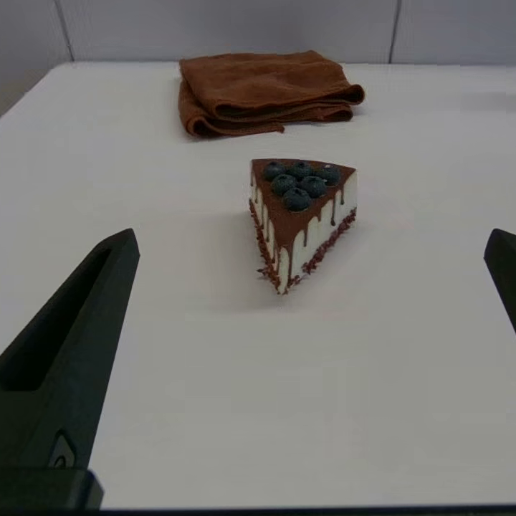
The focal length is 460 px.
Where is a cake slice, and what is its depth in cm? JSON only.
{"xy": [303, 190], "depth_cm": 26.8}
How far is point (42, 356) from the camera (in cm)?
8.4
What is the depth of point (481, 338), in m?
0.250
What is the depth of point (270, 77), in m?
0.467
